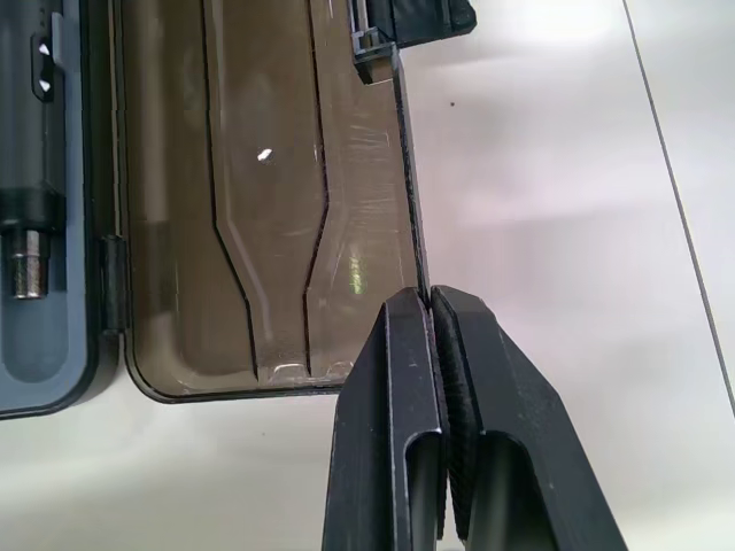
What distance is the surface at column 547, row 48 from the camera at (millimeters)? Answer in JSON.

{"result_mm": 170}

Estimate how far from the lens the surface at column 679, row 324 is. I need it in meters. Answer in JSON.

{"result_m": 0.160}

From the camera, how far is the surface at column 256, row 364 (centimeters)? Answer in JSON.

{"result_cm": 13.3}

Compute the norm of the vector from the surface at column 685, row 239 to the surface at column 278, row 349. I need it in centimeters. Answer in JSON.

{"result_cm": 15.2}

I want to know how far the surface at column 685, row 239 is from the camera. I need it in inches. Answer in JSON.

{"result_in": 6.5}

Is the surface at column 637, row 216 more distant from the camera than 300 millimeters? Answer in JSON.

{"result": false}

